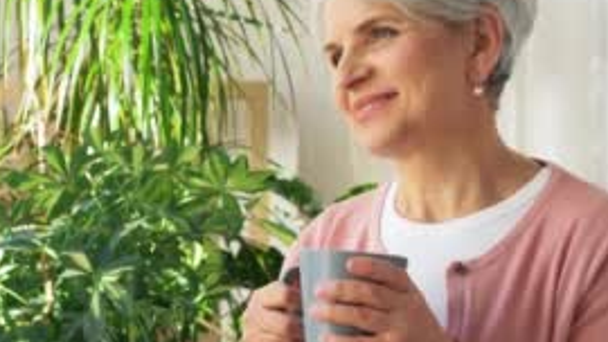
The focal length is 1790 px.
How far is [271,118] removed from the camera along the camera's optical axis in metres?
3.49

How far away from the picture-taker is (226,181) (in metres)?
2.57

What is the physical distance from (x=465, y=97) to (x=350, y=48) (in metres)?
0.11

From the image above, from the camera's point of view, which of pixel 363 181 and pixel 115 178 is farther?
pixel 363 181

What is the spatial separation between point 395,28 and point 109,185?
3.25 feet

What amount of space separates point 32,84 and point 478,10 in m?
1.41

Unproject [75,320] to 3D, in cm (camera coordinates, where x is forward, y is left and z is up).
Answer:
(234, 30, -20)

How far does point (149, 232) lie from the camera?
8.13 feet

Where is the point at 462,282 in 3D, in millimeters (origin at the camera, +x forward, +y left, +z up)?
(1590, -140, -98)

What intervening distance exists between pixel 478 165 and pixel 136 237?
92cm

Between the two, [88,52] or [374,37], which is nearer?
[374,37]

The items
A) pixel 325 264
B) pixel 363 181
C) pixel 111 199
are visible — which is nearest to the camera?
pixel 325 264

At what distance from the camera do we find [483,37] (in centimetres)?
162

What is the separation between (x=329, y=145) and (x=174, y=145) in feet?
3.43

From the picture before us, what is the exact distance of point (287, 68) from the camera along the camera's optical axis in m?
3.37

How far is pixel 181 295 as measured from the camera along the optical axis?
2.48 m

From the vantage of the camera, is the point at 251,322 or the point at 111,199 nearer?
the point at 251,322

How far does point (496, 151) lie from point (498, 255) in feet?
0.38

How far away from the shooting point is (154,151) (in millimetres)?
2641

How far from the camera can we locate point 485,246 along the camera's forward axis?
1.61m

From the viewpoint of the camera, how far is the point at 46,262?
2.47m

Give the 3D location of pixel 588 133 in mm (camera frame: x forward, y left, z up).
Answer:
(3595, -564, 73)

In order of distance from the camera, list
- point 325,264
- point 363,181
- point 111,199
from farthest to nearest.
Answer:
point 363,181 → point 111,199 → point 325,264
